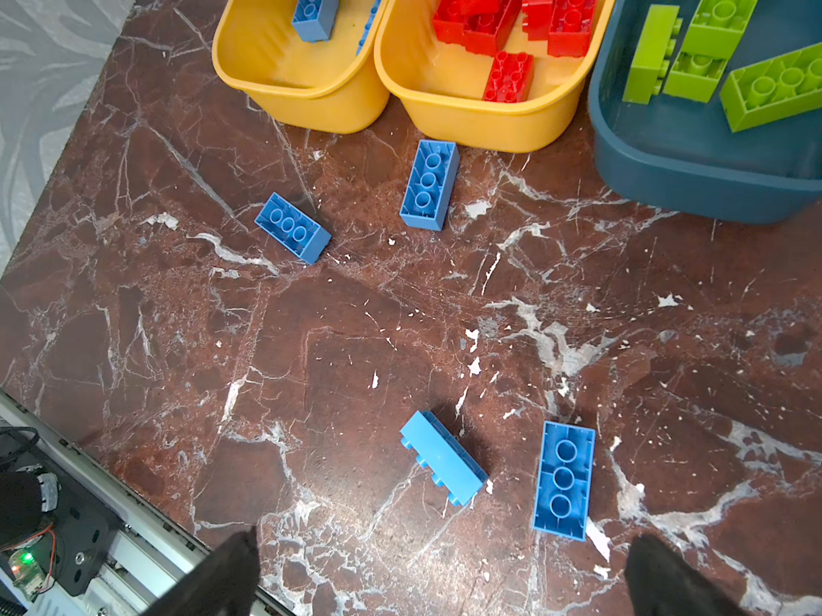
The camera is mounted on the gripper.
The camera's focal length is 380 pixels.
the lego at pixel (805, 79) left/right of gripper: Right
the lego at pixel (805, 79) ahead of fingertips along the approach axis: 225 millimetres
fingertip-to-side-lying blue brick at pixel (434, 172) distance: 277 millimetres
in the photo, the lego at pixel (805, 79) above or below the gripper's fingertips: Above
